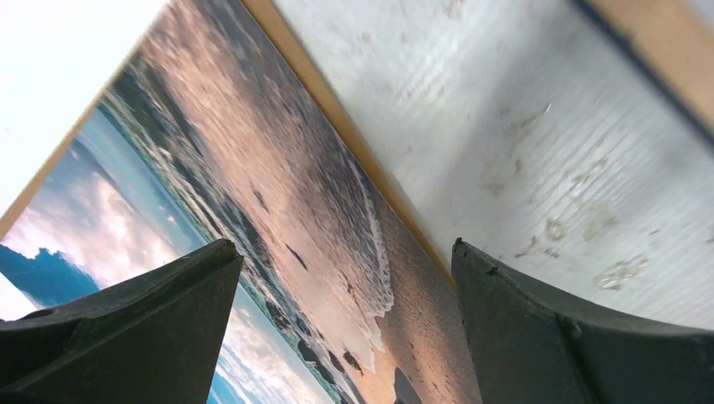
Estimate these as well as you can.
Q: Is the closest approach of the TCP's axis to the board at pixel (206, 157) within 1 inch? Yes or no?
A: No
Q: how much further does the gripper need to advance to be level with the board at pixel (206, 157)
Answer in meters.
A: 0.060
